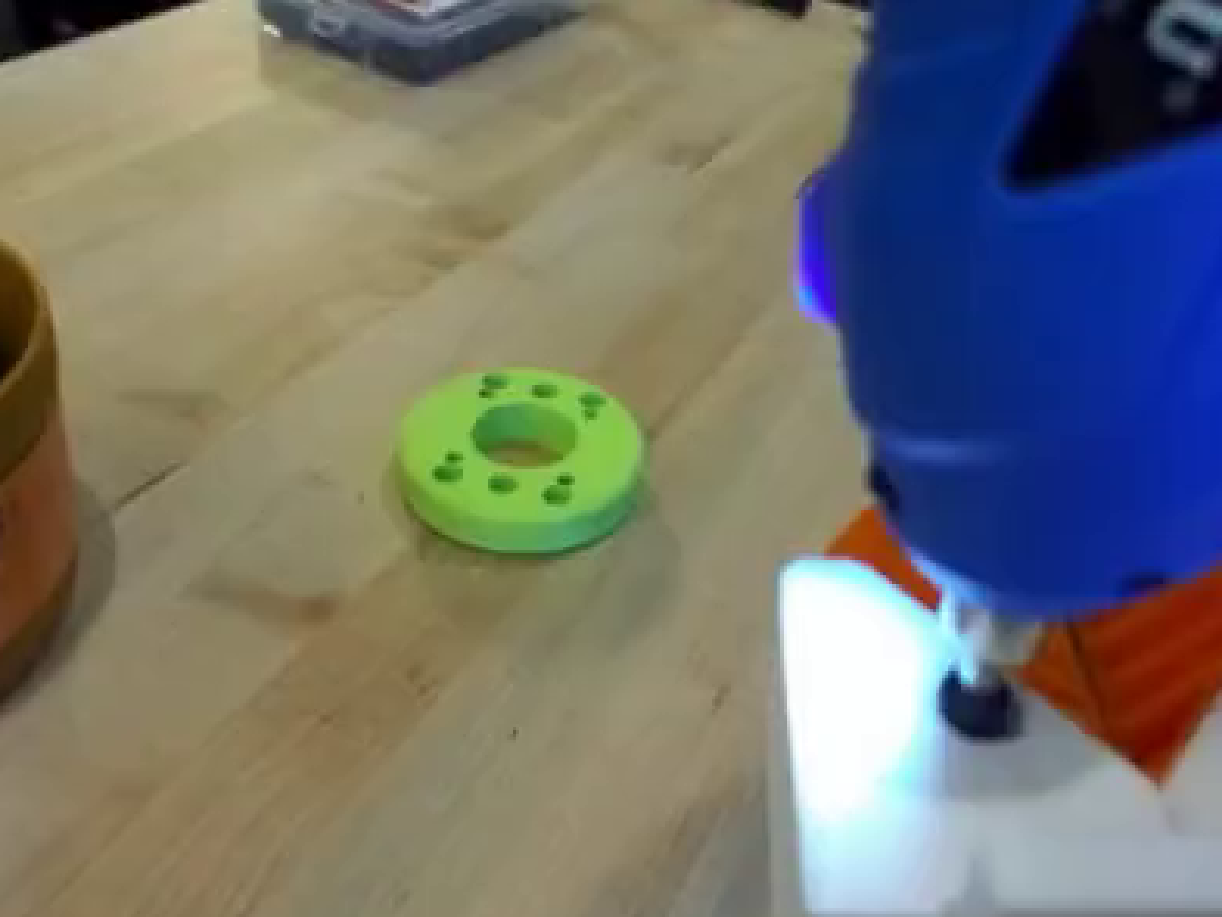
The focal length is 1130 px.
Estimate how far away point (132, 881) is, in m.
0.282
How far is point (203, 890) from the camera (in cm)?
28.3
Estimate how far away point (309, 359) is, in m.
0.459
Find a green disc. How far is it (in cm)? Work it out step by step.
Pixel: (520, 439)
Edge pixels: (399, 460), (642, 460)
Apparent span = 642 - 399 = 243 px
Physical span ≈ 8.5 cm
Depth = focal length · physical span / apparent span = 1130 · 8.5 / 243 = 39.5 cm
